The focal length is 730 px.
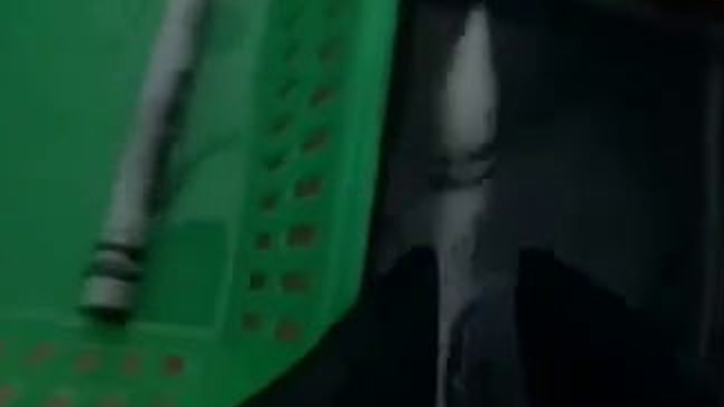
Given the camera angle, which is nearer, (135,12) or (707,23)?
(135,12)

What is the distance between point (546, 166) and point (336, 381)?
3.99 inches

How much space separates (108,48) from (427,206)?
70 mm

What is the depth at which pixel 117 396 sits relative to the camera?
110 mm

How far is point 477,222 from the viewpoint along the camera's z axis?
0.15m

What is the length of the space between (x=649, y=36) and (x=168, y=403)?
0.424 ft

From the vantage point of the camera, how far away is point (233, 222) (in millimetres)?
141

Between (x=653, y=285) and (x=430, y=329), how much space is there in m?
0.09

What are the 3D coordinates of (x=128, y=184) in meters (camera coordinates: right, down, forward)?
(-0.042, -0.004, 0.135)

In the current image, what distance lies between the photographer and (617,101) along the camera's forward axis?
0.16 metres

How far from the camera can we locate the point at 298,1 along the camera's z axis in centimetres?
13.6

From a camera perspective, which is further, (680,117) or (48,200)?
(680,117)

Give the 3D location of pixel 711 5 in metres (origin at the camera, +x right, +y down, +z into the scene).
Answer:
(0.083, -0.047, 0.162)

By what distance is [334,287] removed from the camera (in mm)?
90

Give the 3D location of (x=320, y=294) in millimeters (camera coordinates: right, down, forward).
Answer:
(-5, 11, 91)

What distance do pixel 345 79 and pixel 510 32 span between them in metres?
0.07

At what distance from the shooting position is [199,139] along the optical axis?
14.2 cm

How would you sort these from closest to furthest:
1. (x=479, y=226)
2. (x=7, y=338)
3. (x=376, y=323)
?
(x=376, y=323) < (x=7, y=338) < (x=479, y=226)

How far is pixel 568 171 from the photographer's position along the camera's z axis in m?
0.16

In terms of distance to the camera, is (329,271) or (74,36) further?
(74,36)

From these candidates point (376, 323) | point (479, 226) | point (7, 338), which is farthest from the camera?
point (479, 226)

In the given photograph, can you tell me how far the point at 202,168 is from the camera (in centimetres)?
14.1
